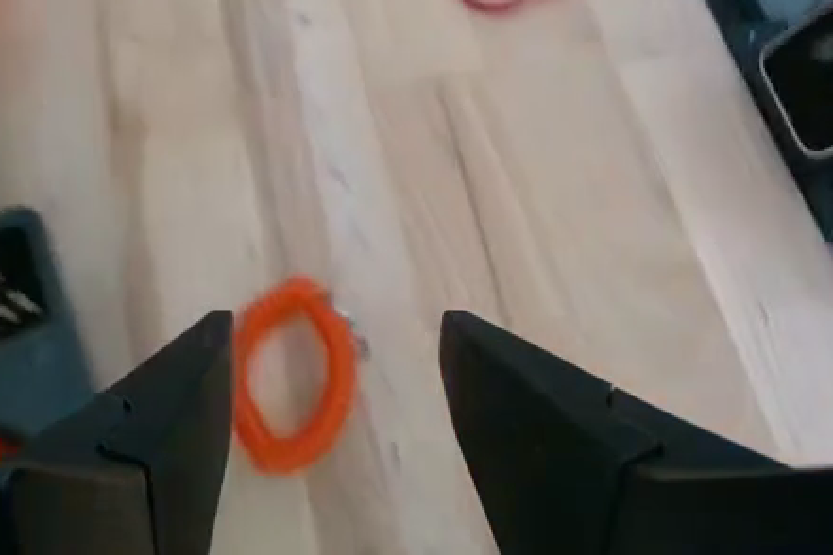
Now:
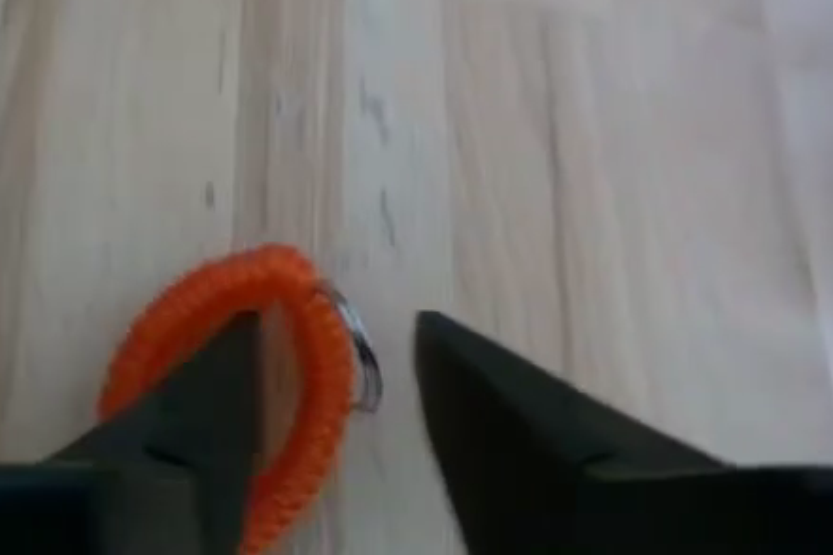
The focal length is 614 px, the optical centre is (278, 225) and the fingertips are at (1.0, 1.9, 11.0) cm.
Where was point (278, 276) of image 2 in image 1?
[299, 293]
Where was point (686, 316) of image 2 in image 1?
[584, 258]
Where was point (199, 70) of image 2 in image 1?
[227, 179]
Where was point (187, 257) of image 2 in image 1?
[246, 293]
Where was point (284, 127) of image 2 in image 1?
[284, 198]
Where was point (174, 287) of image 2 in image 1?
[243, 314]
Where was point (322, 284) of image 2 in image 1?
[327, 292]
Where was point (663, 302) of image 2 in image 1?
[565, 253]
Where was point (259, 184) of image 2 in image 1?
[277, 238]
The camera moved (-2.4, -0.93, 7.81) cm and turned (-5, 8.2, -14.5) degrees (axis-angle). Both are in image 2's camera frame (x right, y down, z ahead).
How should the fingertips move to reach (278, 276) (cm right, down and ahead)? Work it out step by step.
In image 1: (299, 293)
Lens distortion: small
Without the rotation = (299, 293) rotated by (5, -8.2, 14.5) degrees = (201, 232)
Shift in x = 201 - 278 = -77 px
Pixels from centre = 201 - 278 = -77 px
Depth = (focal length × move right - pixels from centre × move ahead) / shift = (614 × (-2.4) - (-77) × 7.81) / (-77) = (-1473.6 - (-601.37)) / (-77) = -872.23 / (-77) = 11.3 cm
Right of the camera = (x - centre x) × depth / focal length = (278 - 278) × 11.3 / 614 = 0.0 cm
Down from the camera = (y - centre y) × depth / focal length = (276 - 225) × 11.3 / 614 = 0.9 cm
Offset = (right, down, depth) - fingertips = (0.0, 0.9, 11.3) - (1.0, 1.9, 11.0) = (-1.0, -1.0, 0.3) cm
Would the fingertips close on that exact spot? maybe
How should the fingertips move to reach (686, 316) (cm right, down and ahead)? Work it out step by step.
In image 1: (584, 258)
Lens distortion: small
Without the rotation = (584, 258) rotated by (5, -8.2, 14.5) degrees = (470, 265)
Shift in x = 470 - 686 = -216 px
Pixels from centre = 470 - 278 = 192 px
Depth = (focal length × move right - pixels from centre × move ahead) / shift = (614 × (-2.4) - 192 × 7.81) / (-216) = (-1473.6 - 1499.52) / (-216) = -2973.12 / (-216) = 13.8 cm
Right of the camera = (x - centre x) × depth / focal length = (686 - 278) × 13.8 / 614 = 9.2 cm
Down from the camera = (y - centre y) × depth / focal length = (316 - 225) × 13.8 / 614 = 2.0 cm
Offset = (right, down, depth) - fingertips = (9.2, 2.0, 13.8) - (1.0, 1.9, 11.0) = (8.2, 0.1, 2.8) cm
Would the fingertips close on that exact spot? no
